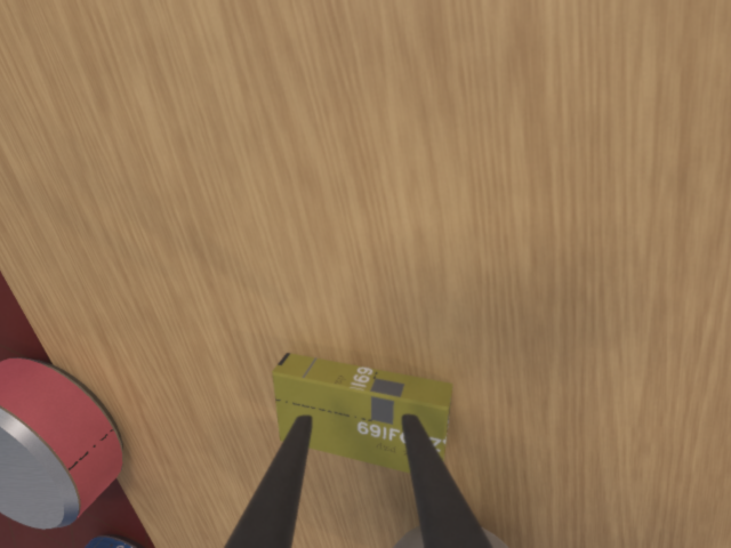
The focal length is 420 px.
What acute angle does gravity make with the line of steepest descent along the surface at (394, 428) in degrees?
Approx. 90°.
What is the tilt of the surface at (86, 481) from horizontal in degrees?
Approx. 90°.
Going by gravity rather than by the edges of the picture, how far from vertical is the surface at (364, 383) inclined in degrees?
Approx. 0°.
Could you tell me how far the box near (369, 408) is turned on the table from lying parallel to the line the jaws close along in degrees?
Approx. 0°.
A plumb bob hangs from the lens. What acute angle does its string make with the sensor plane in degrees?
Approx. 60°.
